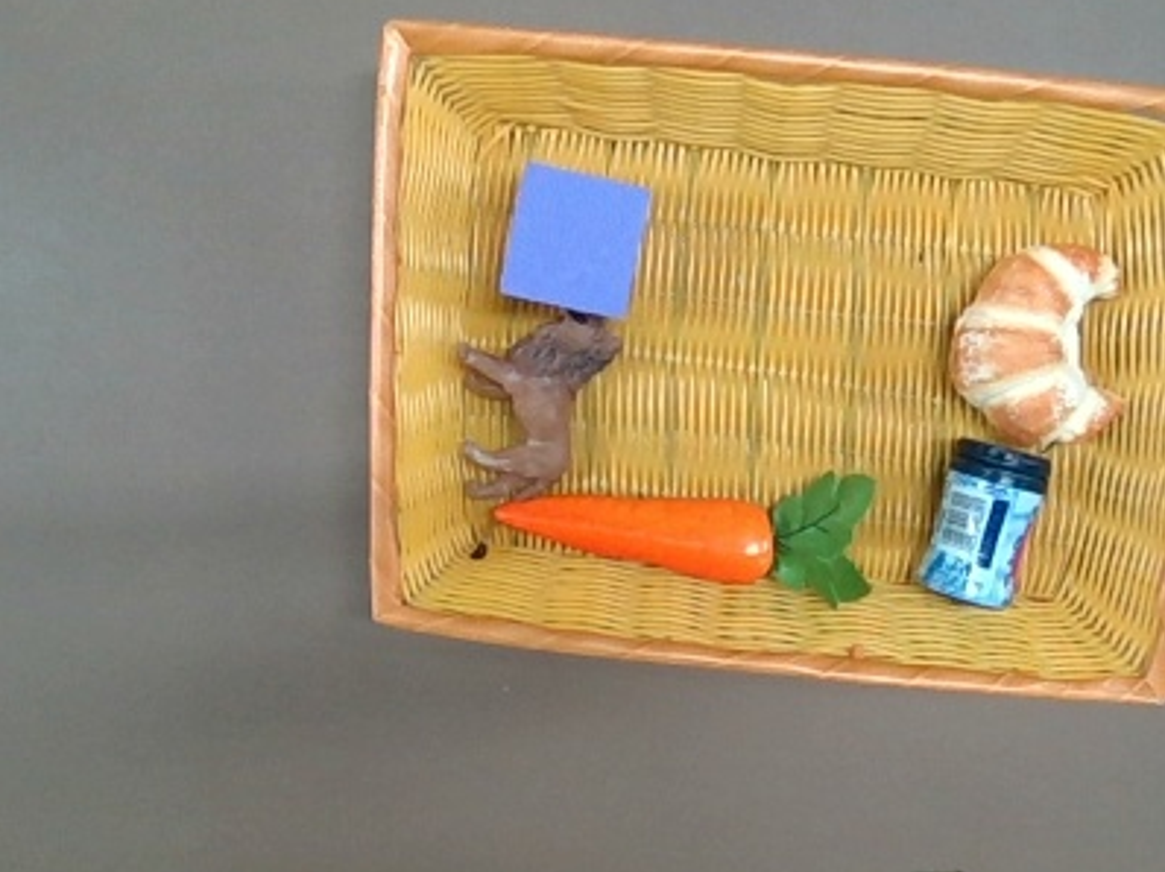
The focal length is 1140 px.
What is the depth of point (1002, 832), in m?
0.621
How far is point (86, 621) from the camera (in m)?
0.615
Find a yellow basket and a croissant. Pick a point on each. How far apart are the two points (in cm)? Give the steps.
Yellow basket: pixel (838, 197), depth ≈ 57.6 cm
Croissant: pixel (1020, 376), depth ≈ 54.2 cm
Offset across the image ≈ 12.4 cm
Depth offset = 57.6 - 54.2 = 3.4 cm
Straight-line distance = sqrt(offset across the image^2 + depth offset^2) = sqrt(12.4^2 + 3.4^2) = 12.9 cm
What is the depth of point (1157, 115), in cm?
51.2
